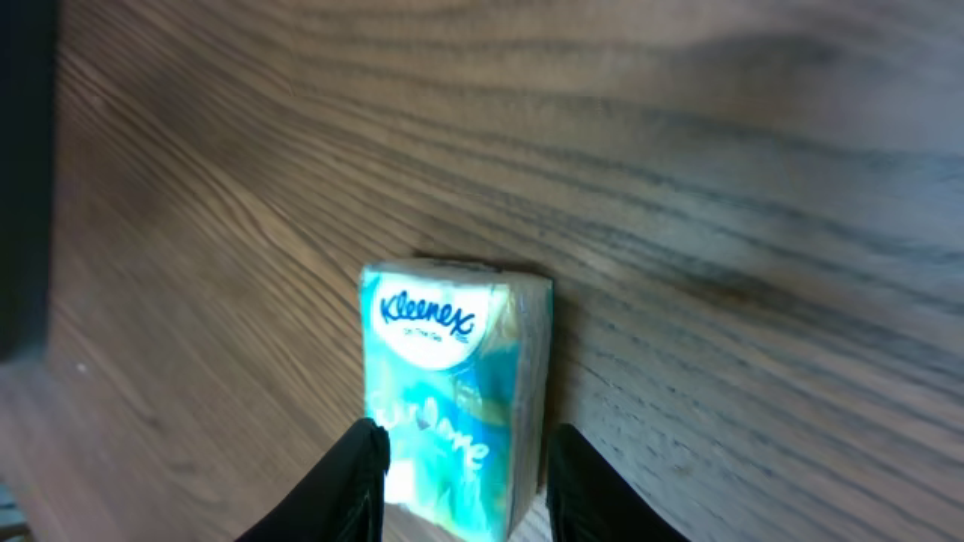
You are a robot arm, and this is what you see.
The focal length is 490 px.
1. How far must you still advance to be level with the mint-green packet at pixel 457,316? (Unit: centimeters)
3.7 centimeters
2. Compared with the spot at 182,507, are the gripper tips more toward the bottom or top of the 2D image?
Top
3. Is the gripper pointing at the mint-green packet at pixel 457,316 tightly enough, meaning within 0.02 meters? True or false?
True
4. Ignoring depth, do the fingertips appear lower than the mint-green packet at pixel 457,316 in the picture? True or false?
True
